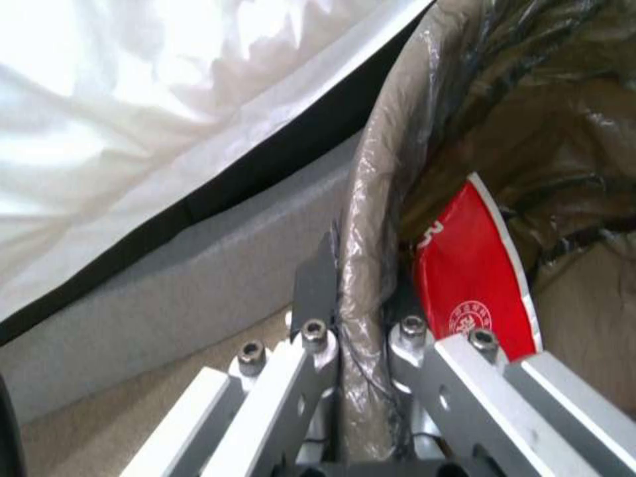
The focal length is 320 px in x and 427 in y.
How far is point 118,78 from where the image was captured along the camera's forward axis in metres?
0.273

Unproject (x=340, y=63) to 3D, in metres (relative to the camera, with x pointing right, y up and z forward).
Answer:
(0.029, 0.152, 0.372)

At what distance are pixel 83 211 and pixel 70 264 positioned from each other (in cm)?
6.5

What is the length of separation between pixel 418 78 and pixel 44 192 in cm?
32.8

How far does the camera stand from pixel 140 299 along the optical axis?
47.4 centimetres

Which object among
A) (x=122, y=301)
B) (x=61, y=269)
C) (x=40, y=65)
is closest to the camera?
(x=40, y=65)

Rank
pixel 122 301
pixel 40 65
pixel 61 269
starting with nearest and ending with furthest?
pixel 40 65 → pixel 61 269 → pixel 122 301

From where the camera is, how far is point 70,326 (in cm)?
46.0

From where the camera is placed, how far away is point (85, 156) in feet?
0.953

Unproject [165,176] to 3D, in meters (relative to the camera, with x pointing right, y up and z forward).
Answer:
(-0.163, 0.051, 0.349)

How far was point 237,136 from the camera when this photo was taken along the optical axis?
36.9 centimetres

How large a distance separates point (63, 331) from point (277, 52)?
42.6 cm

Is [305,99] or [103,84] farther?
[305,99]

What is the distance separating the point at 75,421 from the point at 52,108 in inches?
17.20

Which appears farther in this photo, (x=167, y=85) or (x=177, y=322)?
(x=177, y=322)

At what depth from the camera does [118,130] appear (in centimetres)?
29.3

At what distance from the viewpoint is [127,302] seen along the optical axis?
47.1 centimetres

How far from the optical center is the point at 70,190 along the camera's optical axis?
0.983ft

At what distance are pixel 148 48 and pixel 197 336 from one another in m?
0.374

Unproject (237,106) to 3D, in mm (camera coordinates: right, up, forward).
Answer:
(-83, 105, 344)

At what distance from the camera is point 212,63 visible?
0.305 meters

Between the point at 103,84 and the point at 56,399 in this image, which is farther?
the point at 56,399

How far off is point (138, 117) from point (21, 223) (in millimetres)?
128
